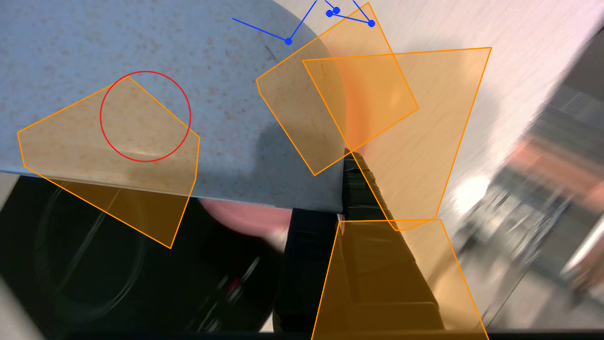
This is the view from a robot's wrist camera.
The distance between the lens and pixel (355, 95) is twenty-seven centimetres.
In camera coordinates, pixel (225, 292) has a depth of thirty-two centimetres.
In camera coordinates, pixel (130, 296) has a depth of thirty-six centimetres.
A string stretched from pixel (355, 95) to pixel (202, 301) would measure twenty-seven centimetres.
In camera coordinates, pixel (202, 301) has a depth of thirty-three centimetres.
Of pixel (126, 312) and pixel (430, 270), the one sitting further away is pixel (126, 312).
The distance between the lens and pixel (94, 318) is thirty-eight centimetres.
